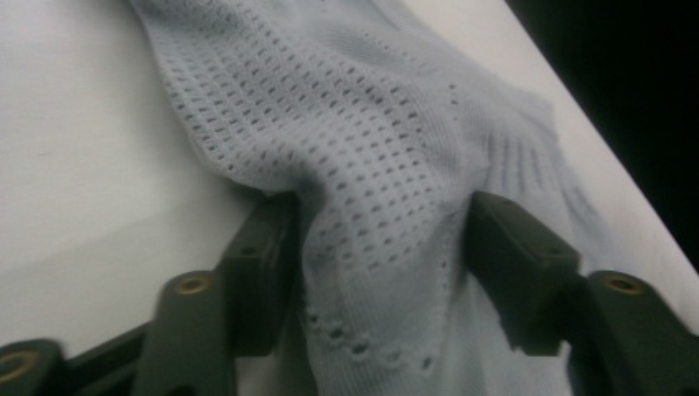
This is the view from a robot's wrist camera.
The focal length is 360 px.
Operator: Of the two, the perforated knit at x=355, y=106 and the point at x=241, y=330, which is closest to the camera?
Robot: point at x=241, y=330
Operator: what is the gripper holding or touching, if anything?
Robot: it's pinching a pale grey-blue piece of fabric with small holes in it.
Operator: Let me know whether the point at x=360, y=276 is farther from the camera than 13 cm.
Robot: no
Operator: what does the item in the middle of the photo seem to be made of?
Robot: soft knitted fabric
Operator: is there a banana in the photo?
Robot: no, there's no banana in view.
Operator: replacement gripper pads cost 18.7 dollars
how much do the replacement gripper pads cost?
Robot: they cost 18.7 dollars.
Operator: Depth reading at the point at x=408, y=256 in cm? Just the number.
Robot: 8.5
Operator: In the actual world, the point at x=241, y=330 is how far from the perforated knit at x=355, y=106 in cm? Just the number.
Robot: 6.1
